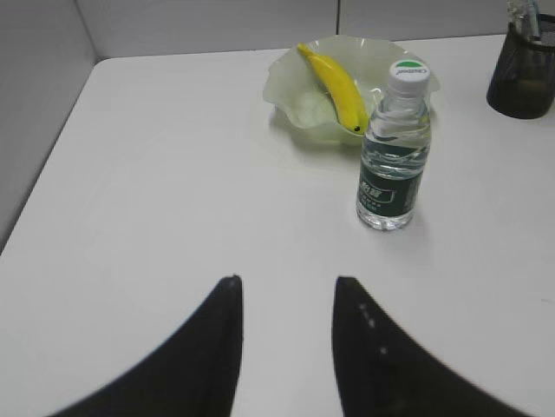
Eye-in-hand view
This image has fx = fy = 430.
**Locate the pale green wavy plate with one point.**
<286, 82>

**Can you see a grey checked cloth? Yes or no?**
no

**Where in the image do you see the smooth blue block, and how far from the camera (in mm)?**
smooth blue block not visible

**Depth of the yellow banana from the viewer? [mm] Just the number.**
563

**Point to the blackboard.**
blackboard not found

